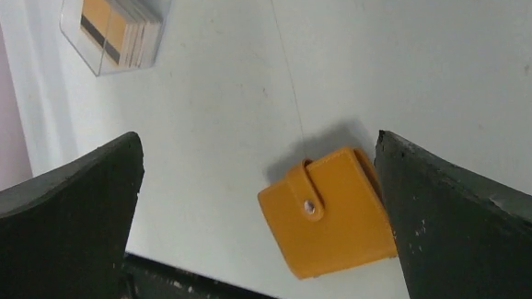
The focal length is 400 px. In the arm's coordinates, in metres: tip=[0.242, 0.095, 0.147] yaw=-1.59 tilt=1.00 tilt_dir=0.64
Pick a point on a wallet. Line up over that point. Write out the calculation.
Wallet: pixel (323, 207)
Where the gripper would land: (406, 95)
Error right in the picture ≈ -0.048 m
Error up in the picture ≈ -0.084 m
Picture right, in the arm's axes = (cos(yaw), sin(yaw)) = (cos(-1.59), sin(-1.59)) = (-0.019, -1.000)
Picture up, in the arm's axes = (-sin(yaw), cos(yaw)) = (1.000, -0.019)
Move = error right × picture right + error up × picture up = -0.048 × (-0.019, -1.000) + (-0.084) × (1.000, -0.019) = (-0.083, 0.050) m
Goal = tip + move = (0.242, 0.095) + (-0.083, 0.050) = (0.159, 0.145) m
Distance to move = √((-0.083)² + 0.050²) = 0.097 m
Lined up already (within 0.02 m)? 0.097 ≥ 0.02, so no
